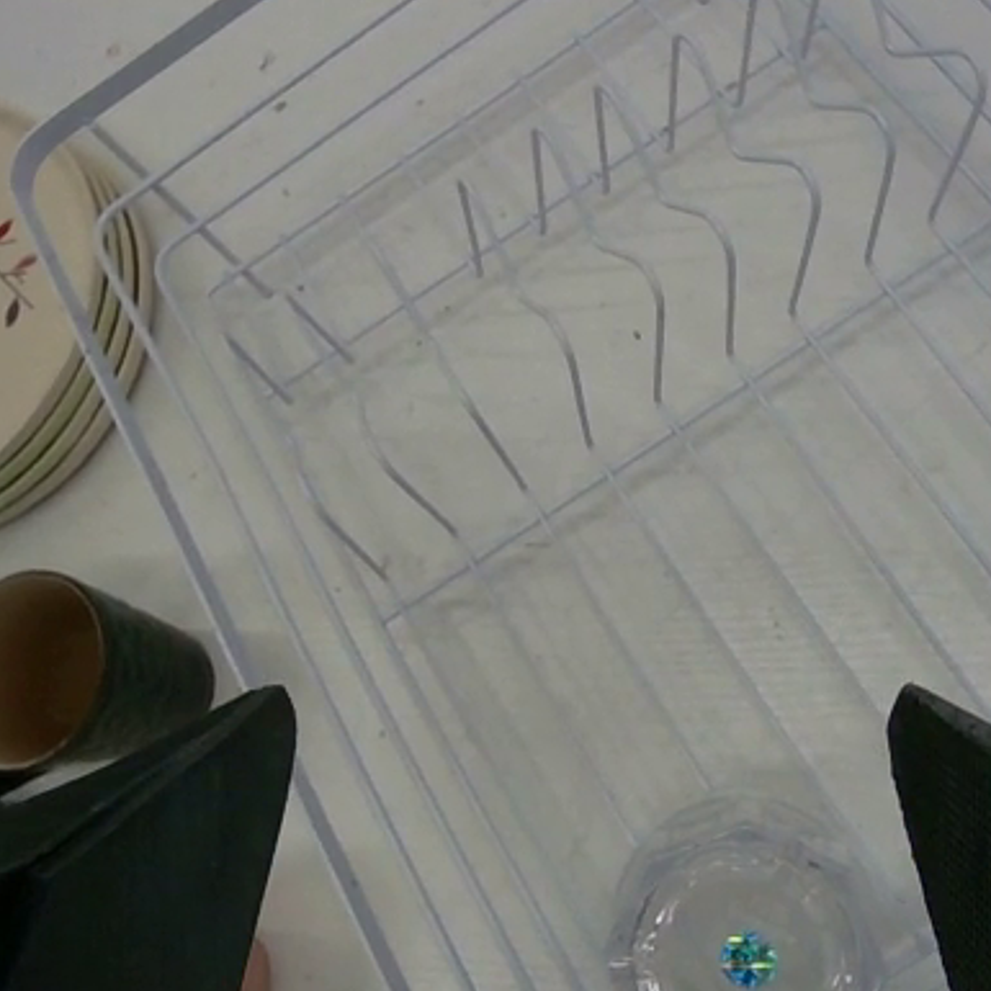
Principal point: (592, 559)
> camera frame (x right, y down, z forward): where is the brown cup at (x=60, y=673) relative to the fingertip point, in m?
(-0.202, 0.026, 0.235)
